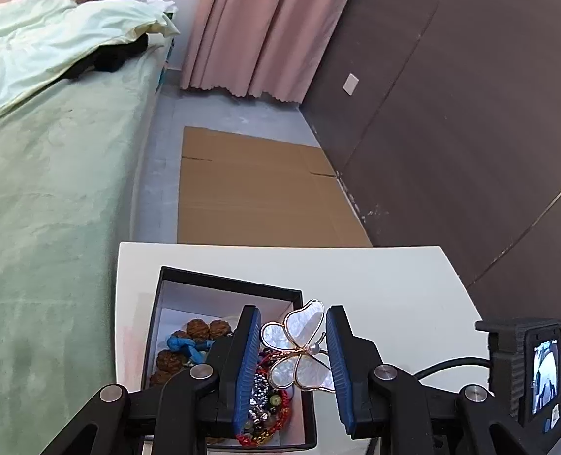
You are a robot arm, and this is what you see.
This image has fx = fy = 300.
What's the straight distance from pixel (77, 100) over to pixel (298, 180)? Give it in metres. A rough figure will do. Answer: 0.95 meters.
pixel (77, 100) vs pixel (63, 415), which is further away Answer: Pixel (77, 100).
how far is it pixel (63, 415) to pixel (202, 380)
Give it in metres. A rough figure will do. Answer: 0.18 meters.
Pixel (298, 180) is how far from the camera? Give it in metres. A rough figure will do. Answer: 1.25 meters.
